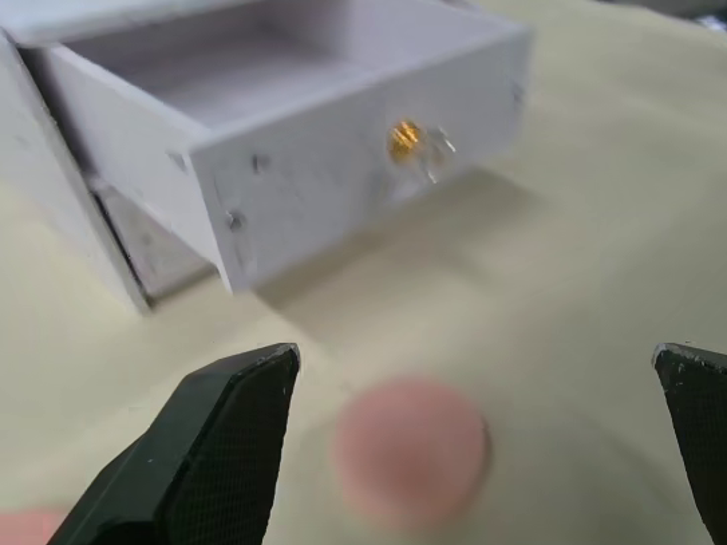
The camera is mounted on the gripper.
Q1. Edge to edge, how wide is the round pink makeup sponge at 409,454 (mm)?
A1. about 54 mm

